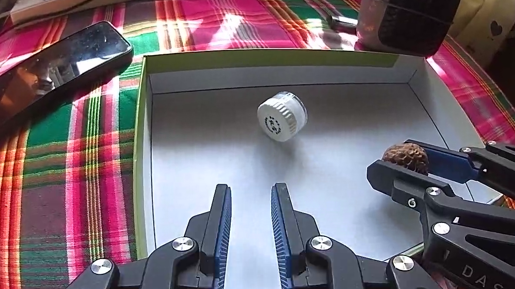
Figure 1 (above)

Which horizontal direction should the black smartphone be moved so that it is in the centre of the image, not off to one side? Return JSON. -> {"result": "right"}
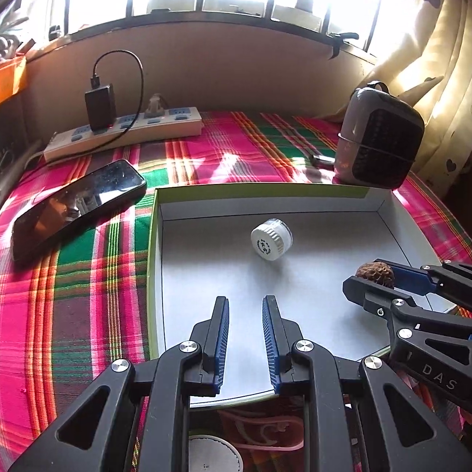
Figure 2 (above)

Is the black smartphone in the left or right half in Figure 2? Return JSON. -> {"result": "left"}
